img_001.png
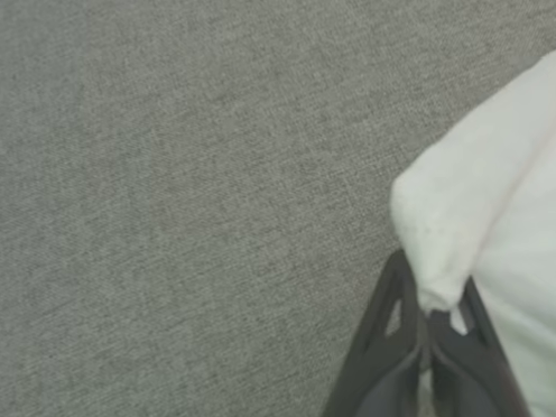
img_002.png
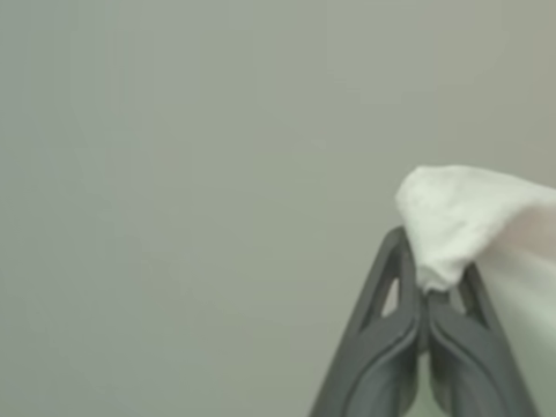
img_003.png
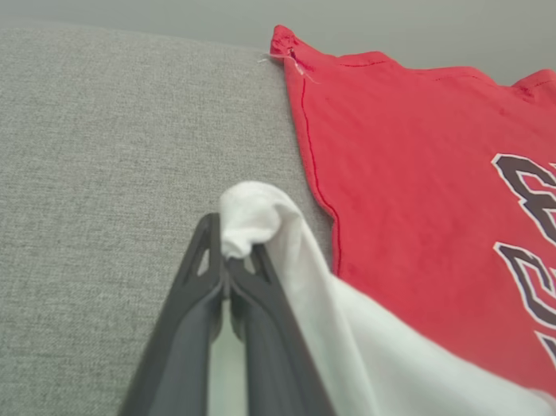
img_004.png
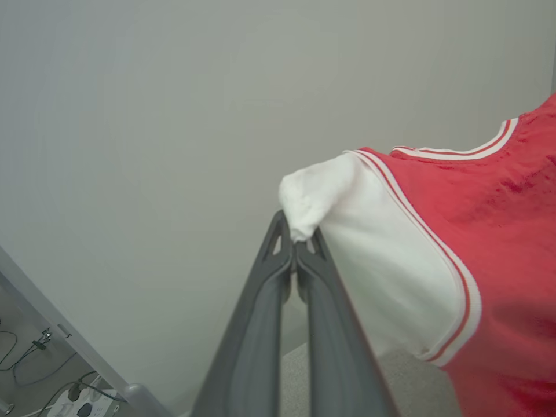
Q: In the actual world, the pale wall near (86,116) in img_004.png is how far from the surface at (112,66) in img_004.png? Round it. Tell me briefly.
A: About 3 in, straight-line.
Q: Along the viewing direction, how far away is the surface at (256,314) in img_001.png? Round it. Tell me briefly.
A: 6 in or so.
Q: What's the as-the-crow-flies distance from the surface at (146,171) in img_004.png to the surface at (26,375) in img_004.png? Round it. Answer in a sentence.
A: They're about 48 in apart.
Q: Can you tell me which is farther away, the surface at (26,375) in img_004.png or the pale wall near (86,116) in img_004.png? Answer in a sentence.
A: The surface at (26,375) in img_004.png is further away.
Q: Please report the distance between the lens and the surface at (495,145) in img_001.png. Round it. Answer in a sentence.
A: Its depth is about 5 in.
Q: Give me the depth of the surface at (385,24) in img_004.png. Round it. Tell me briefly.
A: Maybe 18 in.
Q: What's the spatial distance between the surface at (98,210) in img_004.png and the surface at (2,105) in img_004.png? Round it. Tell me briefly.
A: Looks like 7 in.
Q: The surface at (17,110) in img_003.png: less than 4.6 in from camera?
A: No.
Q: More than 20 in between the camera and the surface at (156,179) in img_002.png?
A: No.
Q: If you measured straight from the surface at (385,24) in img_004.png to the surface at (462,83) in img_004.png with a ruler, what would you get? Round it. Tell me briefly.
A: About 9 in, straight-line.
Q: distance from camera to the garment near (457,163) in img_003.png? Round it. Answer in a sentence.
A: The camera is 10 in from the garment near (457,163) in img_003.png.
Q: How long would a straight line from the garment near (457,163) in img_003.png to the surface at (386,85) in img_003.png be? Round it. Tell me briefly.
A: About 4 in.
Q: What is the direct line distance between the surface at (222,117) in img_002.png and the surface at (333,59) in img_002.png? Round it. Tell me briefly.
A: Around 3 in.
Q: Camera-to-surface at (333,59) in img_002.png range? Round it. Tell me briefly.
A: About 14 in from the camera.
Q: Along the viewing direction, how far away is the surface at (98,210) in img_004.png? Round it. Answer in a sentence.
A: Its depth is about 18 in.
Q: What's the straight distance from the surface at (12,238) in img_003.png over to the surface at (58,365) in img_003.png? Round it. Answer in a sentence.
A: I get 2 in.
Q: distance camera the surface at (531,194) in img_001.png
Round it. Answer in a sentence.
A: The depth is 5 in.
